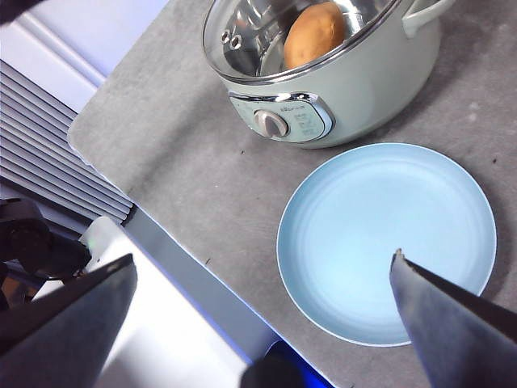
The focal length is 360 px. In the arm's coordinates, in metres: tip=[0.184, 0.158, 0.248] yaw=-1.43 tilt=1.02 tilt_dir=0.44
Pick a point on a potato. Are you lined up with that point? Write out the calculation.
Potato: at (315, 34)
Where the gripper would land, going straight down: (381, 363)
Gap right in the picture ≈ 0.003 m
Gap up in the picture ≈ 0.304 m
Picture right, in the arm's axes = (cos(yaw), sin(yaw)) = (cos(-1.43), sin(-1.43)) = (0.140, -0.990)
Picture up, in the arm's axes = (-sin(yaw), cos(yaw)) = (0.990, 0.140)
Move = gap right * picture right + gap up * picture up = 0.003 * (0.140, -0.990) + 0.304 * (0.990, 0.140) = (0.301, 0.040) m
New position = tip + move = (0.184, 0.158) + (0.301, 0.040) = (0.485, 0.198) m
Length of the move = sqrt(0.301^2 + 0.040^2) = 0.304 m
Lined up (within 0.02 m)? 0.304 >= 0.02, so no
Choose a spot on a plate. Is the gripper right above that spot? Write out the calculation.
Plate: at (387, 243)
Where the gripper would land, going straight down: (381, 363)
Gap right in the picture ≈ 0.026 m
Gap up in the picture ≈ 0.103 m
Picture right, in the arm's axes = (cos(yaw), sin(yaw)) = (cos(-1.43), sin(-1.43)) = (0.140, -0.990)
Picture up, in the arm's axes = (-sin(yaw), cos(yaw)) = (0.990, 0.140)
Move = gap right * picture right + gap up * picture up = 0.026 * (0.140, -0.990) + 0.103 * (0.990, 0.140) = (0.106, -0.011) m
New position = tip + move = (0.184, 0.158) + (0.106, -0.011) = (0.290, 0.147) m
Length of the move = sqrt(0.106^2 + (-0.011)^2) = 0.107 m
Lined up (within 0.02 m)? 0.107 >= 0.02, so no
